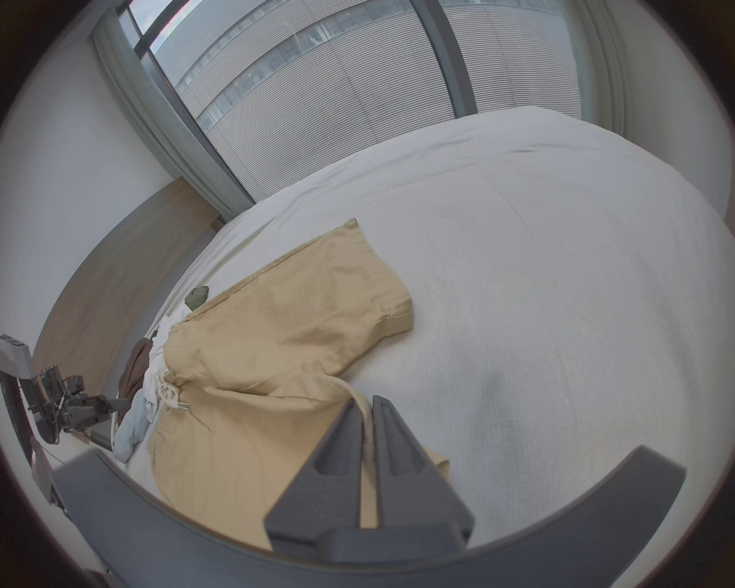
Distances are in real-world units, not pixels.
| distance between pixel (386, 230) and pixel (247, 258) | 38.1 cm. |
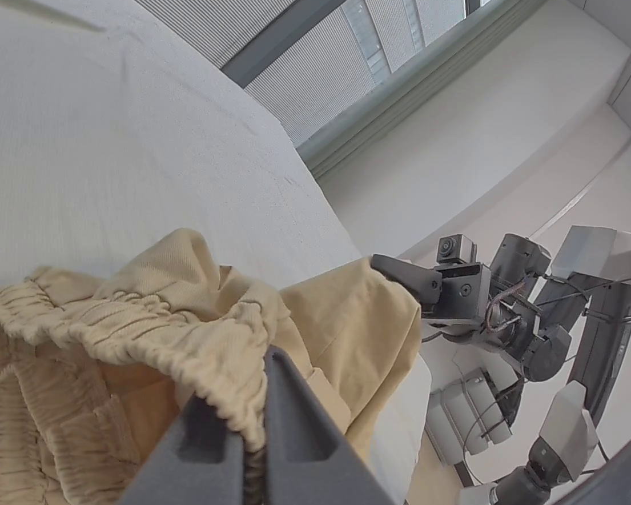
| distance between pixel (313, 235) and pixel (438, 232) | 149.4 cm. |
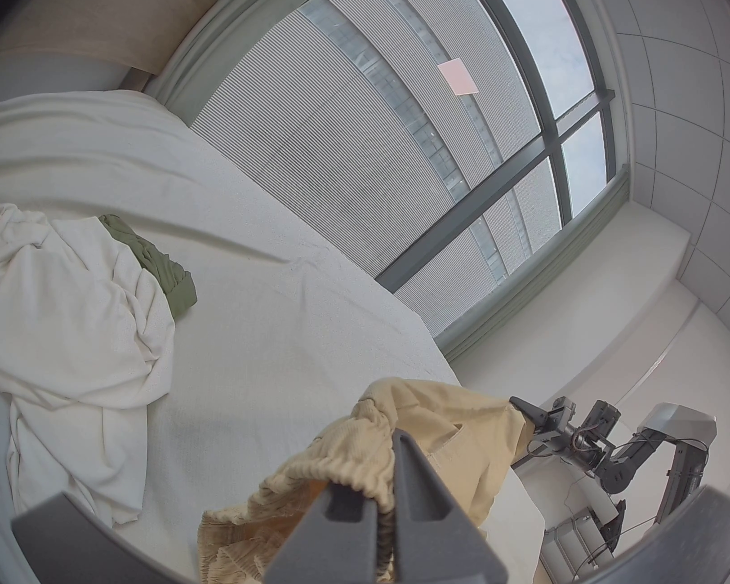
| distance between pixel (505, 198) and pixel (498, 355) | 128.3 cm. |
